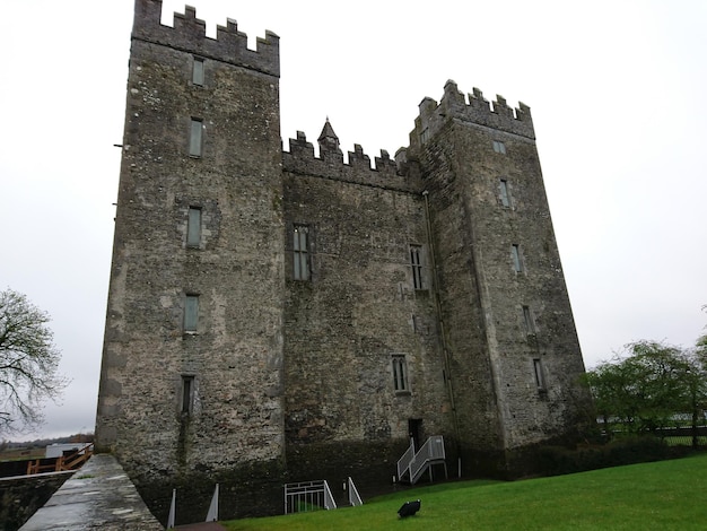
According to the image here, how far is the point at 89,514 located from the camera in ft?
17.5

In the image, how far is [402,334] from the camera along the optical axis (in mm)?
18969

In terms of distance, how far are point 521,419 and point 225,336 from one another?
11412 millimetres

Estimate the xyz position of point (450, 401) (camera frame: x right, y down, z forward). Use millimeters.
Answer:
(4109, 5791, 18766)

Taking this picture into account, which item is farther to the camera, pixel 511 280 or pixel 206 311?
pixel 511 280

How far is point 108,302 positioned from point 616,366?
18.6m

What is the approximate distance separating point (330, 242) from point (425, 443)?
9.03 meters

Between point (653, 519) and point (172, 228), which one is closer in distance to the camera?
point (653, 519)

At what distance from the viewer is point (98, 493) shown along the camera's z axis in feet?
22.3

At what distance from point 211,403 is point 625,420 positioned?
15747mm

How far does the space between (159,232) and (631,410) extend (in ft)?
60.7

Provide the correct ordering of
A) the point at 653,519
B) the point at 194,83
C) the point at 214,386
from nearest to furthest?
the point at 653,519 → the point at 214,386 → the point at 194,83

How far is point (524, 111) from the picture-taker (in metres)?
23.0

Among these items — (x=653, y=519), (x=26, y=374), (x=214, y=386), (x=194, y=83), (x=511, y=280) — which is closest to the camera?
(x=653, y=519)

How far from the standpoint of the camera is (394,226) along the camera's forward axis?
67.2 feet

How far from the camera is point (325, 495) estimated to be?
46.7ft

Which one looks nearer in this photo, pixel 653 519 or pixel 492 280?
pixel 653 519

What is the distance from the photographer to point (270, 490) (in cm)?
1288

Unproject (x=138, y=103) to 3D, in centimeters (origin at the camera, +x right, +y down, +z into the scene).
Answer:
(-709, -534, 1453)

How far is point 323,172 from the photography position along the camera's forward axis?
19.5 m

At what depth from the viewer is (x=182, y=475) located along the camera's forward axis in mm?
11977

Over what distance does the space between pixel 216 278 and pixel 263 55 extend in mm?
9406

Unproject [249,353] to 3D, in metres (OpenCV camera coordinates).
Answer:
(-3.27, 2.74, 13.82)
